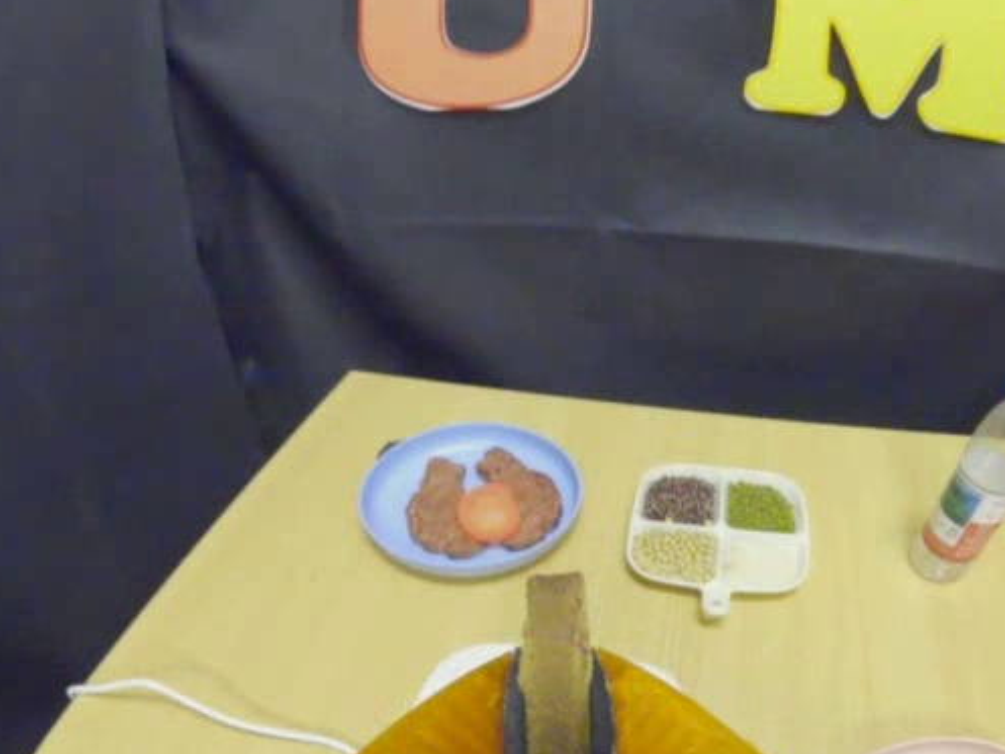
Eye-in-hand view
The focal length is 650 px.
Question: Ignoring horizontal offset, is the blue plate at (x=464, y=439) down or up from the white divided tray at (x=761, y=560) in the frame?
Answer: up

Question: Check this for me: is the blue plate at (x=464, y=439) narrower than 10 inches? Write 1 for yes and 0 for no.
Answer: 1

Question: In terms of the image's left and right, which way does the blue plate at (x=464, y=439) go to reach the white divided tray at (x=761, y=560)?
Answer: right

